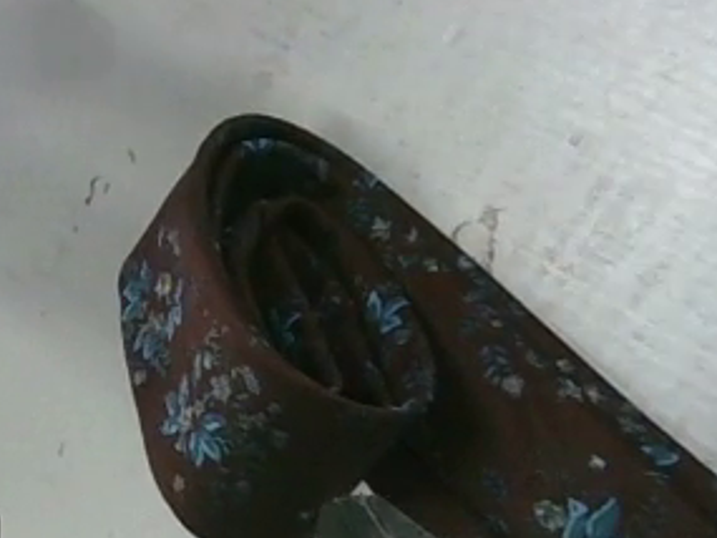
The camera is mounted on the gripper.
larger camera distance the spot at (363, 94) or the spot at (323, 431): The spot at (363, 94).
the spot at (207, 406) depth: 19cm.
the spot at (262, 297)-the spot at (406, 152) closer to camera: The spot at (262, 297).
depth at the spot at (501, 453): 22cm.
